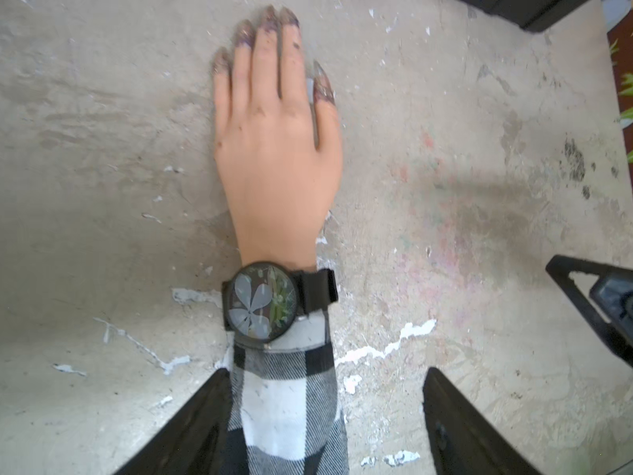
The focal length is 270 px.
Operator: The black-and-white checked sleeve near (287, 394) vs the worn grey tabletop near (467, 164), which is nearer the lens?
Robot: the black-and-white checked sleeve
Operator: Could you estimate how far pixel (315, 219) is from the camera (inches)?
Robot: I'd say 6.8 inches.
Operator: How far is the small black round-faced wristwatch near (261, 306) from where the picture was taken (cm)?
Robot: Its depth is about 14.4 centimeters.
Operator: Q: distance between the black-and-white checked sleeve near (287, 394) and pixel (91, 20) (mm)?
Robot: I'd say 250 millimeters.
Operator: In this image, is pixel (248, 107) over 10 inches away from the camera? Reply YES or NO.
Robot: NO
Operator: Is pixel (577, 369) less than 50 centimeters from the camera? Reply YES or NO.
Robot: YES
